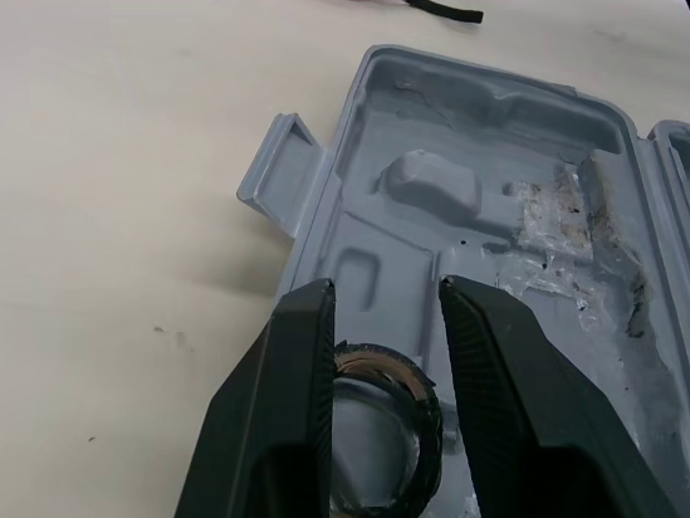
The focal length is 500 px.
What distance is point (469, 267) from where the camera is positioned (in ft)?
0.52

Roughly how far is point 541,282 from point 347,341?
0.230ft

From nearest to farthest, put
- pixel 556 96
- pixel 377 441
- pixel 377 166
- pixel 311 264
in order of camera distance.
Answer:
pixel 377 441, pixel 311 264, pixel 377 166, pixel 556 96

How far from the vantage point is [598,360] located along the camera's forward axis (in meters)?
0.15

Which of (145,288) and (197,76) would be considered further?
(197,76)

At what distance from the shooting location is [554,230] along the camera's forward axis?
176 mm

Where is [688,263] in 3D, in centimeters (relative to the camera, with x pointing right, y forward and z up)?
(12.0, 16.8, -0.2)

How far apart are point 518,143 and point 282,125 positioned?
10.8 centimetres

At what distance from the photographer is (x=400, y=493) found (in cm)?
11.5

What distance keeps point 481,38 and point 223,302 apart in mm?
216

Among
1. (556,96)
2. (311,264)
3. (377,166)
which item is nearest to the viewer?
(311,264)

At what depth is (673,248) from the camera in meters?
0.17

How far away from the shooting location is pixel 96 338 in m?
0.14

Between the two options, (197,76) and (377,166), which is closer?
(377,166)

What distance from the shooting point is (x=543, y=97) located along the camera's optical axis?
211mm

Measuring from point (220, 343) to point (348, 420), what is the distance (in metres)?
0.04

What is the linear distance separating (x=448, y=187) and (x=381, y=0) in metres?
0.17

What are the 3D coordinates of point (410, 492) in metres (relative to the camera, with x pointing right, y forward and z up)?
(0.015, 0.114, -0.054)

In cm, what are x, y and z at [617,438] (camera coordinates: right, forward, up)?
(3.3, 5.9, -2.2)

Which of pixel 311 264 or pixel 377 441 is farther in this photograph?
pixel 311 264

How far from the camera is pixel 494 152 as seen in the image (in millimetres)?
200

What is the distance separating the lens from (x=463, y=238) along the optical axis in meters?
0.17

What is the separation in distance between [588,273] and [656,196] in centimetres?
5.3
